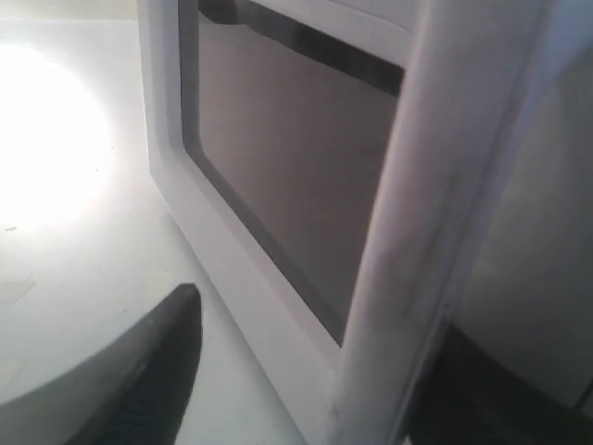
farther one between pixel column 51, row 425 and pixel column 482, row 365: Pixel column 482, row 365
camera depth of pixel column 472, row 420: 0.089 metres
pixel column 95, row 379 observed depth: 0.078 metres
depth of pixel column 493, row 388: 0.083 metres
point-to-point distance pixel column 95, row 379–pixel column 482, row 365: 0.071 metres
